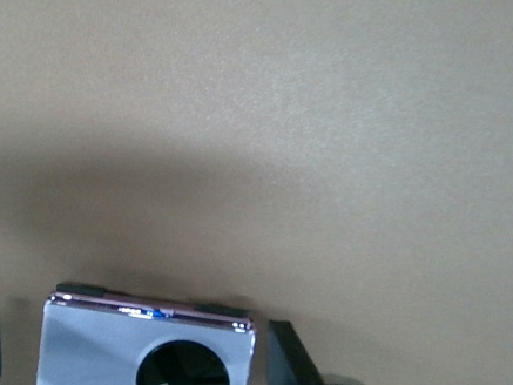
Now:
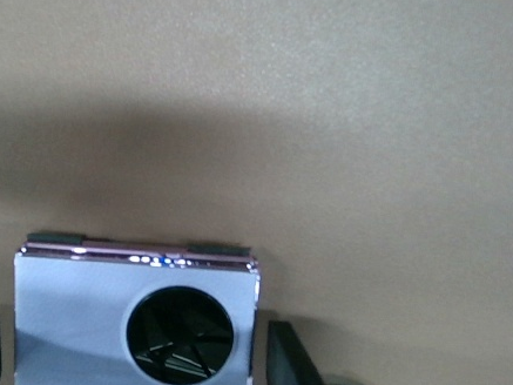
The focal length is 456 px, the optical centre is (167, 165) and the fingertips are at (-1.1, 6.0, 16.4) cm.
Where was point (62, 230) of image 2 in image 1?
[85, 282]
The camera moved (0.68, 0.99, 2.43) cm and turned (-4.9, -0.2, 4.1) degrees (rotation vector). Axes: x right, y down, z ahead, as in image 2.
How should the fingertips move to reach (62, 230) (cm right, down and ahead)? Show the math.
Match in image 1: (85, 282)
Lens distortion: small
Corrected for the turn = (85, 282) rotated by (4.9, 0.2, -4.1) degrees = (95, 247)
Parallax in x = 95 - 62 = 33 px
Pixels from centre = 95 - 167 = -72 px
Depth = (focal length * move right - pixels from centre * move ahead) / parallax = (456 * 0.68 - (-72) * 2.43) / 33 = (310.08 - (-174.96)) / 33 = 485.04 / 33 = 14.7 cm
Right of the camera = (x - centre x) * depth / focal length = (62 - 167) * 14.7 / 456 = -3.4 cm
Down from the camera = (y - centre y) * depth / focal length = (230 - 165) * 14.7 / 456 = 2.1 cm
Offset = (right, down, depth) - fingertips = (-3.4, 2.1, 14.7) - (-1.1, 6.0, 16.4) = (-2.3, -3.9, -1.7) cm
Between the fingers? no
